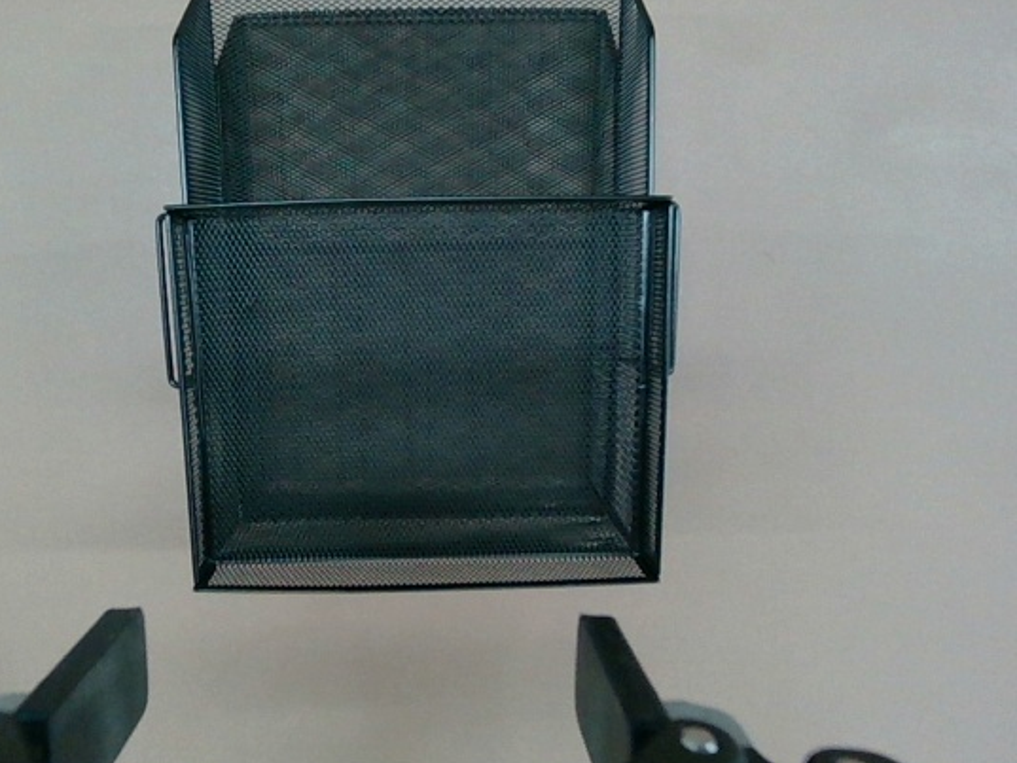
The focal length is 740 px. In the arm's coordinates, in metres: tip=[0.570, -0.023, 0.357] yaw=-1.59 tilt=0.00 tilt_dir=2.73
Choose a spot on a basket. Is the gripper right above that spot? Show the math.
Basket: pixel (417, 320)
Where the gripper would land: (396, 386)
Gap right in the image: about 0.016 m
Gap up in the image: about 0.046 m
Image right, in the arm's axes = (cos(yaw), sin(yaw)) = (cos(-1.59), sin(-1.59)) = (-0.019, -1.000)
Image up, in the arm's axes = (-sin(yaw), cos(yaw)) = (1.000, -0.019)
Move = gap right * image right + gap up * image up = 0.016 * (-0.019, -1.000) + 0.046 * (1.000, -0.019) = (0.046, -0.017) m
New position = tip + move = (0.570, -0.023) + (0.046, -0.017) = (0.616, -0.040) m
Length of the move = sqrt(0.046^2 + (-0.017)^2) = 0.049 m
Lined up (within 0.02 m)? 0.049 >= 0.02, so no
